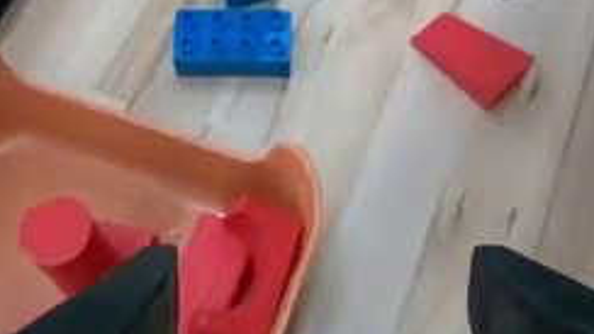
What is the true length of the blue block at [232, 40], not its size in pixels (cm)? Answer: about 6.3 centimeters
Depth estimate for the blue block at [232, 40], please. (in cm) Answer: about 42.7 centimeters
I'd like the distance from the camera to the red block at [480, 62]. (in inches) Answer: about 16.9 inches
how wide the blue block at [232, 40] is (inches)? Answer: about 1.4 inches
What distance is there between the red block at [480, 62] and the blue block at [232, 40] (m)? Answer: about 0.136 meters
